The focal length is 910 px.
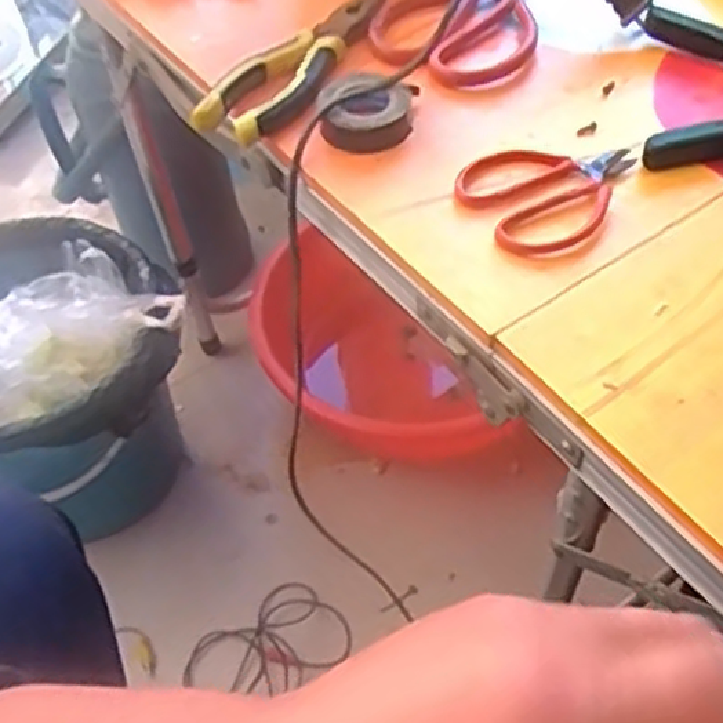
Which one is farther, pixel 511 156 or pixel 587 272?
pixel 511 156

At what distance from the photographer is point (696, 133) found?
51.3 centimetres

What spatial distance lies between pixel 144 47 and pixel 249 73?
0.093 metres

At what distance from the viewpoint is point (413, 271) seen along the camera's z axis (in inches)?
19.10

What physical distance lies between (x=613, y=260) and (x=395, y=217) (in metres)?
0.121

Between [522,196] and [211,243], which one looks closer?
[522,196]

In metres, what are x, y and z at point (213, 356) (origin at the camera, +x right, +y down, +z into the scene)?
(-0.186, -0.005, 1.170)

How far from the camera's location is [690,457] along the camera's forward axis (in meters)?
0.404

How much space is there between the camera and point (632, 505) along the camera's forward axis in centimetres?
41.5

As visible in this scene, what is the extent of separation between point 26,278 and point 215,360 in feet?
0.888

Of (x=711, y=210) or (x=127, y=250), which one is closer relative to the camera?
(x=711, y=210)

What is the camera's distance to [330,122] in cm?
54.1

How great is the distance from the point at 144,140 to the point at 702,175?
0.591 meters

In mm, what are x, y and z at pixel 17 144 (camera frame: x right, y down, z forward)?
(-522, -328, 1459)

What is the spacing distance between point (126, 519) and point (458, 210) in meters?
0.692

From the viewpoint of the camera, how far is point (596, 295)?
46.4 cm

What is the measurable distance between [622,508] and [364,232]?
20.9 cm

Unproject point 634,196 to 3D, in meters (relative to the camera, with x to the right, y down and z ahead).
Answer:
(0.153, -0.092, 0.508)

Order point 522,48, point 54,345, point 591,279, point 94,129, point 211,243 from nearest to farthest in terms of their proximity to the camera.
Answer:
point 591,279
point 522,48
point 54,345
point 94,129
point 211,243

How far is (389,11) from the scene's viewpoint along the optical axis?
623 millimetres

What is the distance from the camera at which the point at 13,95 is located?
143.4cm

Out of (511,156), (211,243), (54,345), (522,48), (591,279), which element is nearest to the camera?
(591,279)

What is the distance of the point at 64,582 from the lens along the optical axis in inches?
21.16
